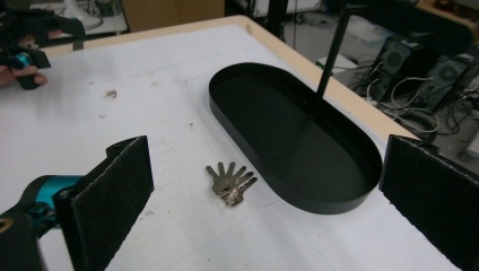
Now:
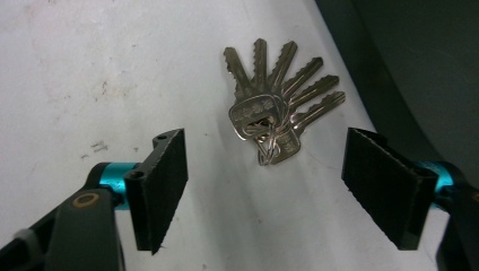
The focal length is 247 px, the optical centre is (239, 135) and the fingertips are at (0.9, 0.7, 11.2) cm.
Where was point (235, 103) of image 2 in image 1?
[214, 184]
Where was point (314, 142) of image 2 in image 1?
[248, 197]
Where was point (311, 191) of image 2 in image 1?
[251, 215]
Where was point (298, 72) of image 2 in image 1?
[237, 172]
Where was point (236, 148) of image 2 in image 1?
[215, 203]
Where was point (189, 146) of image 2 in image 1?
[194, 206]
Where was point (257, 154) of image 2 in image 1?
[225, 204]
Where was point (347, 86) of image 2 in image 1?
[258, 176]
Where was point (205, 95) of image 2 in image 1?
[199, 184]
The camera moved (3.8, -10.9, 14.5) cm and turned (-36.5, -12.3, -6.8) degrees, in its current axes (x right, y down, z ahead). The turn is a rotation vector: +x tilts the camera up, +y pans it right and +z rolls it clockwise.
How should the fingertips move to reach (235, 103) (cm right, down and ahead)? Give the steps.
Match in image 1: (214, 184)
Lens distortion: small
With the camera's turn undone = (214, 184) rotated by (36.5, 12.3, 6.8) degrees = (273, 18)
Disparity in y = 18 - 103 = -85 px
Pixels from centre = 18 - 135 = -117 px
Depth = (focal length * move down - pixels from centre * move ahead) / disparity = (247 * (-10.9) - (-117) * 14.5) / (-85) = (-2692.3 - (-1696.5)) / (-85) = -995.8 / (-85) = 11.7 cm
Right of the camera = (x - centre x) * depth / focal length = (235 - 239) * 11.7 / 247 = -0.2 cm
Down from the camera = (y - centre y) * depth / focal length = (103 - 135) * 11.7 / 247 = -1.5 cm
Offset = (right, down, depth) - fingertips = (-0.2, -1.5, 11.7) - (0.9, 0.7, 11.2) = (-1.1, -2.2, 0.5) cm
Would the fingertips close on that exact spot? no
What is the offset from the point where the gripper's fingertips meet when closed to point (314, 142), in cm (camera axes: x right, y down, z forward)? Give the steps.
Match in image 1: (248, 197)
Lens distortion: small
With the camera's turn undone = (248, 197) rotated by (36.5, 12.3, 6.8) degrees = (308, 37)
Disparity in y = 37 - 142 = -105 px
Pixels from centre = 37 - 135 = -98 px
Depth = (focal length * move down - pixels from centre * move ahead) / disparity = (247 * (-10.9) - (-98) * 14.5) / (-105) = (-2692.3 - (-1421)) / (-105) = -1271.3 / (-105) = 12.1 cm
Right of the camera = (x - centre x) * depth / focal length = (314 - 239) * 12.1 / 247 = 3.7 cm
Down from the camera = (y - centre y) * depth / focal length = (142 - 135) * 12.1 / 247 = 0.3 cm
Offset = (right, down, depth) - fingertips = (3.7, 0.3, 12.1) - (0.9, 0.7, 11.2) = (2.8, -0.4, 0.9) cm
Would the fingertips close on that exact spot? maybe
